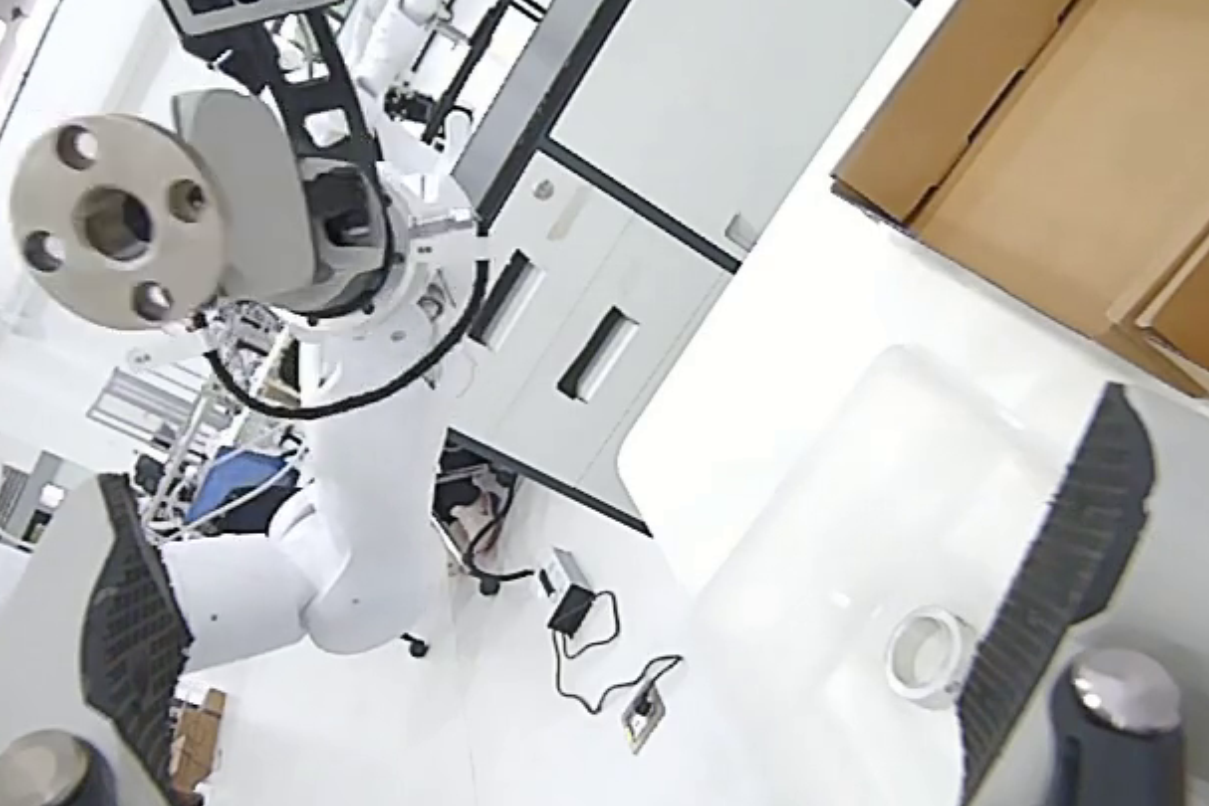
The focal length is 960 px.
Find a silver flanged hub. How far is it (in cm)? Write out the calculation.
Pixel: (116, 209)
Opposite edges: (119, 116), (119, 327)
Size in the image = 327 − 116 = 211 px
Physical size ≈ 5.3 cm
Distance from the camera = focal length × physical size ÷ size in the image = 960 × 5.3 ÷ 211 = 24.1 cm
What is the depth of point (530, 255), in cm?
100.5
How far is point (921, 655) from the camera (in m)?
0.487
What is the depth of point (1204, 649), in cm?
7.7
